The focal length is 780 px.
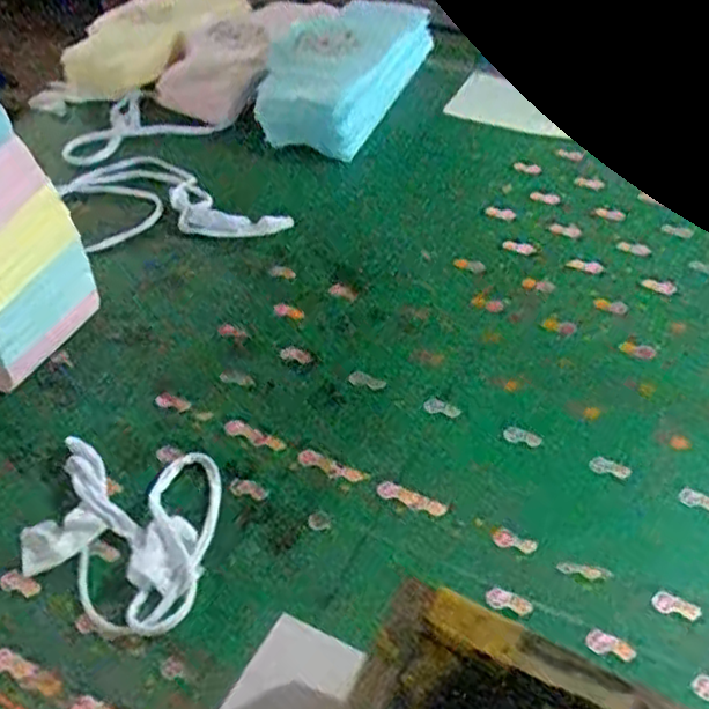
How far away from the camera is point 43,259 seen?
0.71 m

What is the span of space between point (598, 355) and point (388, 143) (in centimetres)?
43.1

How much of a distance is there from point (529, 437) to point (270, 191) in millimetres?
452

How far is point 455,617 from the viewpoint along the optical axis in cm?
48.1

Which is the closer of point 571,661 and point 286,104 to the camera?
point 571,661

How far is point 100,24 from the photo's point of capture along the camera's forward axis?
115.7 cm

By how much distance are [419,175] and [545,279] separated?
0.781ft

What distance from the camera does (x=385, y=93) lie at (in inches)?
42.97

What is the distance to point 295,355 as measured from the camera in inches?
31.07

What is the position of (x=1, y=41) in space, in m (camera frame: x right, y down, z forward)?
(-0.645, -0.573, 1.428)

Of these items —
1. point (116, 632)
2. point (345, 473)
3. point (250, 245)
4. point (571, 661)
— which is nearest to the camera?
point (571, 661)

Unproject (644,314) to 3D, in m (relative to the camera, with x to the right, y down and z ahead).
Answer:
(0.302, -0.042, 0.814)

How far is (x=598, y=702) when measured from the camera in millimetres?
462

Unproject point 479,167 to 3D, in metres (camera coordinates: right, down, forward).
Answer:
(0.163, -0.244, 1.021)

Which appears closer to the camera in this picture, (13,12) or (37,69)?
(13,12)

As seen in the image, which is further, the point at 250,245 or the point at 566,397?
the point at 250,245

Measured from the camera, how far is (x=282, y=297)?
2.790 feet

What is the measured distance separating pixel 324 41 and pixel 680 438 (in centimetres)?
71.7

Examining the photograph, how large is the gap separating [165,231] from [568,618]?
617mm

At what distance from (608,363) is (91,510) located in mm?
496

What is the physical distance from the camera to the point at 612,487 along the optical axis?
66.9cm

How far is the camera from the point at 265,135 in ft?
3.30

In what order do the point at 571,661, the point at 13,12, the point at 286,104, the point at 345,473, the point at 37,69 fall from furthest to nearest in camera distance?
the point at 37,69 > the point at 13,12 > the point at 286,104 > the point at 345,473 > the point at 571,661
